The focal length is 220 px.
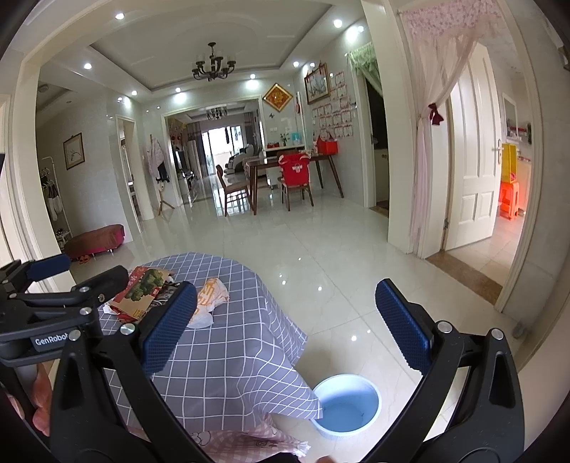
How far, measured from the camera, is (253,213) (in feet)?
10.529

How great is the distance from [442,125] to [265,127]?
12.399 ft

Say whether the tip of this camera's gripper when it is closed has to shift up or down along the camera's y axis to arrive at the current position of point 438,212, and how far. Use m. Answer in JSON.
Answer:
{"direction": "up", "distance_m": 0.093}

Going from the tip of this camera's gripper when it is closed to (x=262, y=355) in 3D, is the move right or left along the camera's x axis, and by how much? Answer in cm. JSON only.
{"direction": "left", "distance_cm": 4.4}

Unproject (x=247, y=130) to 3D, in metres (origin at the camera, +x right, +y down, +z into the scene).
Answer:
(-0.973, -2.139, 4.966)

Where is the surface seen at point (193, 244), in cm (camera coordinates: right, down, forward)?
(-110.5, 30.4, 243.0)

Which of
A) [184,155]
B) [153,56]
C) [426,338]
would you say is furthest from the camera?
[184,155]

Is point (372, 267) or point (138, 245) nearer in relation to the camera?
point (372, 267)

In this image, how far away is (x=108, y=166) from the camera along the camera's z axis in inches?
90.32

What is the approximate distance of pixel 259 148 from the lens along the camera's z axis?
196.83 inches

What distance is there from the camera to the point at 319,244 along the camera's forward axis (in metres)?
2.106

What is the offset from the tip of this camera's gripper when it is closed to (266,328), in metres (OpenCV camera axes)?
(-0.040, 0.168, 0.245)

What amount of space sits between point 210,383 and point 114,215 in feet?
10.971

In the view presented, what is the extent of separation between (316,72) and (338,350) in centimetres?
383.2

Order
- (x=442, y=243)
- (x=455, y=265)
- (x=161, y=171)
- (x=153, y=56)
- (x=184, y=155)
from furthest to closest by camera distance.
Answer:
(x=184, y=155) > (x=161, y=171) > (x=153, y=56) > (x=442, y=243) > (x=455, y=265)

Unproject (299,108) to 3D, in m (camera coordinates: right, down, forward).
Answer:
(0.250, -2.338, 4.240)

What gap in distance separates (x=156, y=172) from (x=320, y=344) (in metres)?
4.165

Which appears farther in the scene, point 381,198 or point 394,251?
point 381,198

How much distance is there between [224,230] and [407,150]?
2.258 meters

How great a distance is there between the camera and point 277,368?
0.348 m

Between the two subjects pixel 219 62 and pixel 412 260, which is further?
pixel 219 62

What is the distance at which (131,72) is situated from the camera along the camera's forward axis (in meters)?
2.116

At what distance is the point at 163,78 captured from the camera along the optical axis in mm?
2838

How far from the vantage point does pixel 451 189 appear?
1392mm

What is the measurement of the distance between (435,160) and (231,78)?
4.031m

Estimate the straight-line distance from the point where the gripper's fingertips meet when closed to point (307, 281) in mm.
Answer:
1519

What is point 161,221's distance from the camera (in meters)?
3.526
